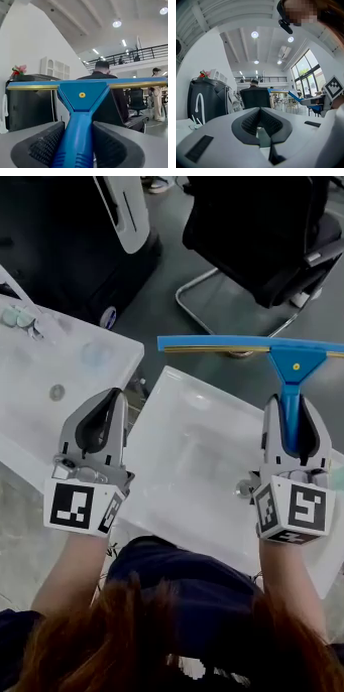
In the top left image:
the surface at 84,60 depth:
739 centimetres
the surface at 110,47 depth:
632 centimetres
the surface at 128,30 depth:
539 centimetres
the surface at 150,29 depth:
470 centimetres
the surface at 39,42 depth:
233 centimetres
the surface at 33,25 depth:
212 centimetres
